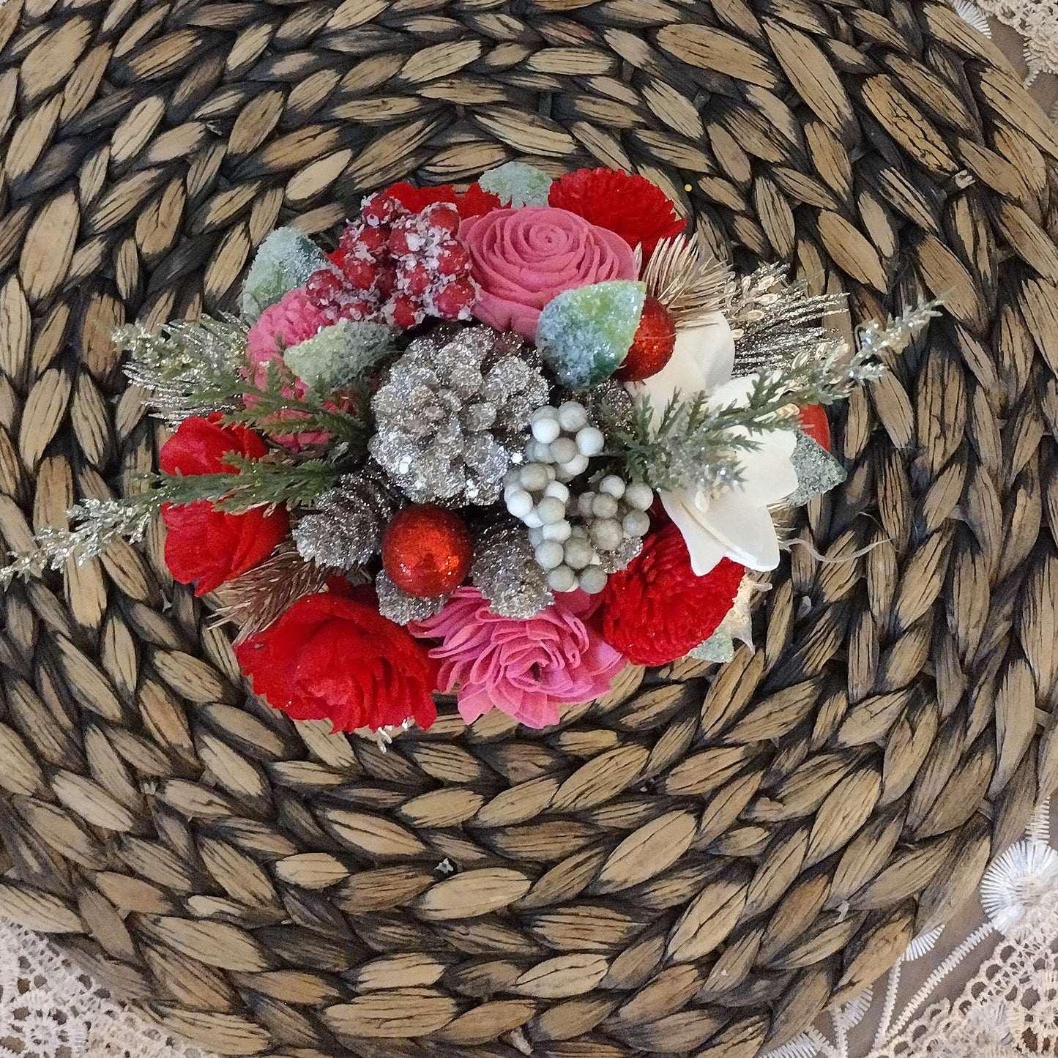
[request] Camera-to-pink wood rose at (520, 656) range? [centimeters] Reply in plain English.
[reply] The range from the camera to the pink wood rose at (520, 656) is 45.0 cm.
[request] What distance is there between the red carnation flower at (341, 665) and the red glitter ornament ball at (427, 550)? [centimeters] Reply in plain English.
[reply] A straight line from the red carnation flower at (341, 665) to the red glitter ornament ball at (427, 550) would be 4.1 cm long.
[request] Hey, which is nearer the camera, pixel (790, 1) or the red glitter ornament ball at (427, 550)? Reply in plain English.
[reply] Comparing how far pixel (790, 1) and the red glitter ornament ball at (427, 550) are from the camera, the nearer is the red glitter ornament ball at (427, 550).
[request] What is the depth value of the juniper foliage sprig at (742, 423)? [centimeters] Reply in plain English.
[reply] Along the camera's viewing axis, the juniper foliage sprig at (742, 423) is 38.7 cm out.
